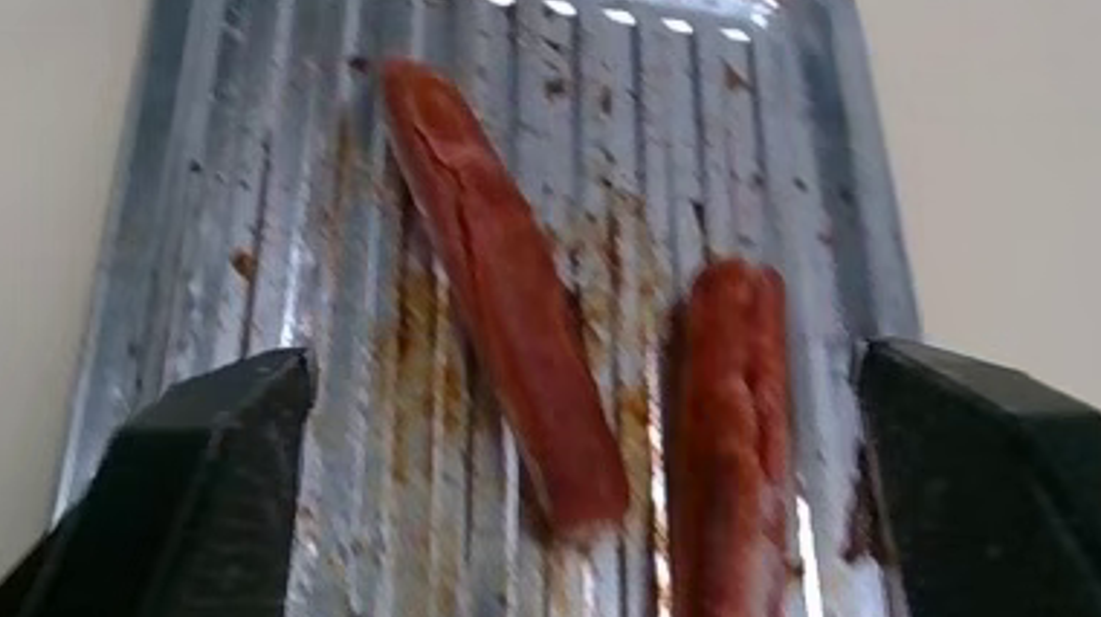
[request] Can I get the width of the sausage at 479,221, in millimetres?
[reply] about 18 mm
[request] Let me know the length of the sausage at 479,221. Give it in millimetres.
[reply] about 87 mm
